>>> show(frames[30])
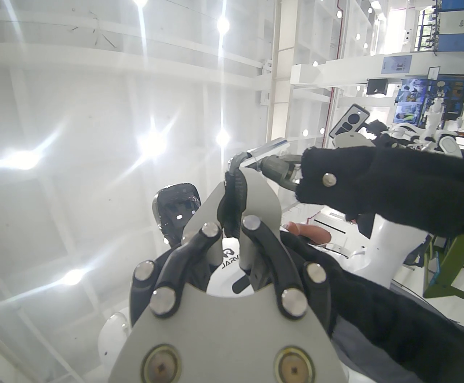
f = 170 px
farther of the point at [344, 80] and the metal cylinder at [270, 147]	The point at [344, 80].
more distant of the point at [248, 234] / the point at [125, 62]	The point at [125, 62].
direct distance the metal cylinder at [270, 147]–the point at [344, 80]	6.0 meters.
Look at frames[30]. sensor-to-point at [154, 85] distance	3.6 meters.
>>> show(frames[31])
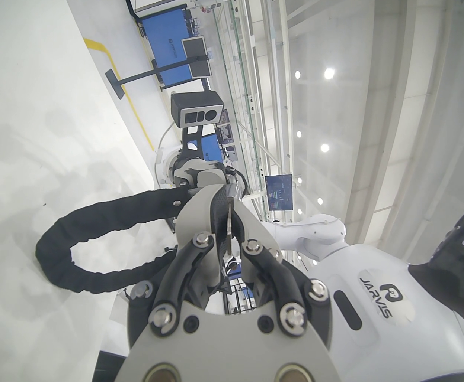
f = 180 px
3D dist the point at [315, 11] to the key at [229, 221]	5.8 meters.
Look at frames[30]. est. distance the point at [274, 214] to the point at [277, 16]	6.6 meters.
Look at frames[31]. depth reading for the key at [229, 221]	0.1 meters.
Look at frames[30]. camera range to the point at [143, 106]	3.6 meters.
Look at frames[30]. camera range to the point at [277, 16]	4.5 meters.
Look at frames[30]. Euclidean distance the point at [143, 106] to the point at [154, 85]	0.5 meters.
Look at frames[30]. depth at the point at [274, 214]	0.1 meters.
